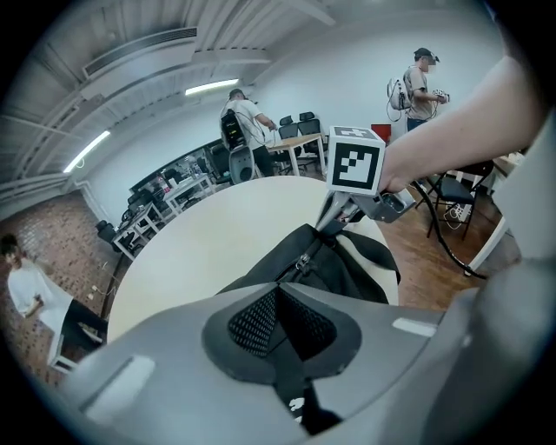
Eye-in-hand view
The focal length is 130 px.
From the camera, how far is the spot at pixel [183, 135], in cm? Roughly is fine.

The spot at pixel [183, 135] is at a depth of 286 centimeters.

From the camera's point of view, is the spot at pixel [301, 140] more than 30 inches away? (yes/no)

Yes.

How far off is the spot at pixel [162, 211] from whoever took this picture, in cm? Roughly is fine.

In this image, the depth of the spot at pixel [162, 211] is roughly 326 centimeters.

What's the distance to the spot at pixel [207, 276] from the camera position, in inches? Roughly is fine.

The depth of the spot at pixel [207, 276] is 11 inches.

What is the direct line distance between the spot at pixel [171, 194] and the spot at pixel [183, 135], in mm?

Between the spot at pixel [171, 194] and the spot at pixel [183, 135], the distance is 2590 millimeters.

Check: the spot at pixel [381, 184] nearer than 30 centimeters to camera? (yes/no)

Yes.

